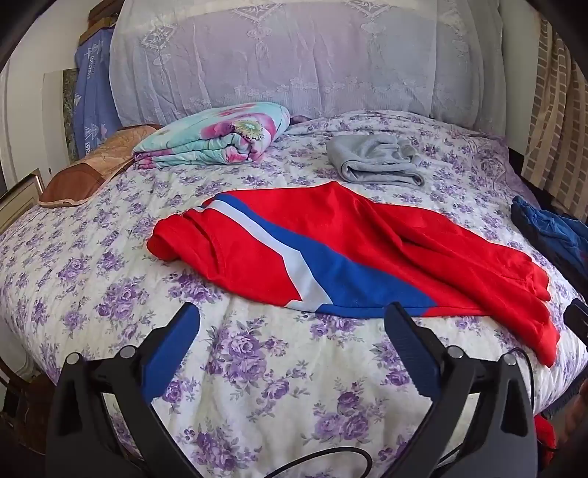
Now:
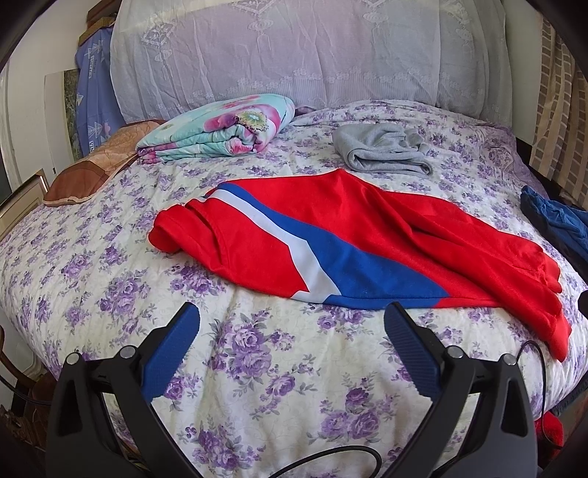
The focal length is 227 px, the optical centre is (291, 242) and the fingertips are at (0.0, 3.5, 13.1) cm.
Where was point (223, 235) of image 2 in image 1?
[220, 245]
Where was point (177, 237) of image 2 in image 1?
[175, 245]
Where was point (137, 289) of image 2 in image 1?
[136, 295]
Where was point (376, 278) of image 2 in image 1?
[366, 288]
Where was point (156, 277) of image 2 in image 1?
[154, 284]
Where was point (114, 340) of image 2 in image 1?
[113, 345]
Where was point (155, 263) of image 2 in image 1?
[153, 270]
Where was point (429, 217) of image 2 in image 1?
[418, 229]
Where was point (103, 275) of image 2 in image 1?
[100, 280]
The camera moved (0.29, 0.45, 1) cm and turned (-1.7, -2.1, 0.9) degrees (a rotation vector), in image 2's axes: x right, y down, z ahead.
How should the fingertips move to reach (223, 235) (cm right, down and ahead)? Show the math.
Same point in image 1: (220, 245)
Lens distortion: small
Corrected for the turn = (220, 245) rotated by (1.7, 2.1, -0.9) degrees = (229, 239)
Disparity in x = 229 - 223 = 6 px, too small to triangulate
Estimated depth ≈ 22.2 cm
Right of the camera ≈ -6.9 cm
Down from the camera ≈ -0.6 cm
From the fingertips = (right, down, depth) - fingertips = (-6.9, -0.6, 22.2) - (0.0, 3.5, 13.1) = (-6.9, -4.1, 9.1) cm
Is that point where the fingertips would close? no
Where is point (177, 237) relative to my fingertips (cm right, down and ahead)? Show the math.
Same point in image 1: (175, 245)
Lens distortion: small
Corrected for the turn = (175, 245) rotated by (1.7, 2.1, -0.9) degrees = (185, 240)
Disparity in x = 185 - 177 = 8 px, too small to triangulate
Estimated depth ≈ 19.8 cm
Right of the camera ≈ -10.9 cm
Down from the camera ≈ -0.5 cm
From the fingertips = (right, down, depth) - fingertips = (-10.9, -0.5, 19.8) - (0.0, 3.5, 13.1) = (-10.9, -4.0, 6.7) cm
Is that point where the fingertips would close? no
